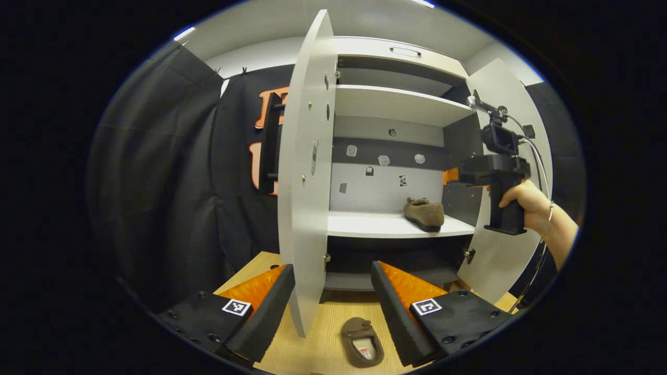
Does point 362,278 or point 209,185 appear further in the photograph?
point 209,185

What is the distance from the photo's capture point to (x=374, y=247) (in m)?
0.708

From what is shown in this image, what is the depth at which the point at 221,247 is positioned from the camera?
33.78 inches

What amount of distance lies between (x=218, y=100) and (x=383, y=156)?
45.39 inches

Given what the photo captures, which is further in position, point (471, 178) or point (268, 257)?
point (268, 257)

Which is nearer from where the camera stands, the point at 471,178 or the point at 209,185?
the point at 471,178

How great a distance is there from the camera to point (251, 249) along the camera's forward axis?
1030mm

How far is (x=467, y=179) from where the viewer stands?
19.22 inches

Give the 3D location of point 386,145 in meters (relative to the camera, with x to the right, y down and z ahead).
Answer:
(0.252, -0.240, 0.720)

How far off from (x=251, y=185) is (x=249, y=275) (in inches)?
23.52

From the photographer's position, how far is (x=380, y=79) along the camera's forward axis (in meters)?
0.575

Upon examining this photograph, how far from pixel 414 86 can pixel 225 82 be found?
4.192 feet

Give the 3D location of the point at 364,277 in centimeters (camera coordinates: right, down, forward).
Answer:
(10.7, 33.0, 48.2)

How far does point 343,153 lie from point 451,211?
57.2 cm

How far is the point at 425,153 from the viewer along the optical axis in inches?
27.93

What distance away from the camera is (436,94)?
0.589m

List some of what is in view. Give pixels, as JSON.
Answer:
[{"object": "pale wooden floor", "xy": [318, 338]}]

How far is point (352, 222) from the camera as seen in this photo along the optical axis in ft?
1.750
